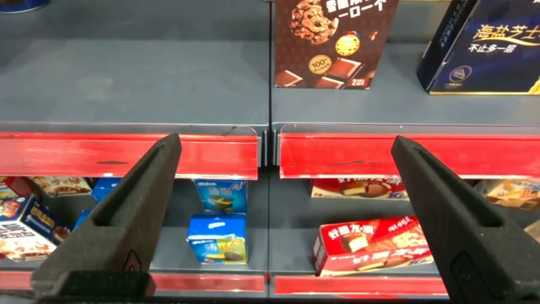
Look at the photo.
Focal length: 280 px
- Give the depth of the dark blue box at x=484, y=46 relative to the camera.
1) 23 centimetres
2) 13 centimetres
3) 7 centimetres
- 1
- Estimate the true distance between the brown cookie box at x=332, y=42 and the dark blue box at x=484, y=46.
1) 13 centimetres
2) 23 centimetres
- 1
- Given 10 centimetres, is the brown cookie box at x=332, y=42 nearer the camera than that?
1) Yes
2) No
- 2
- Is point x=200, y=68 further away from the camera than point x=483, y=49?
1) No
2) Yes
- 2
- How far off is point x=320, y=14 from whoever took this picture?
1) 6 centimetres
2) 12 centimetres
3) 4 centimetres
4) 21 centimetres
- 4
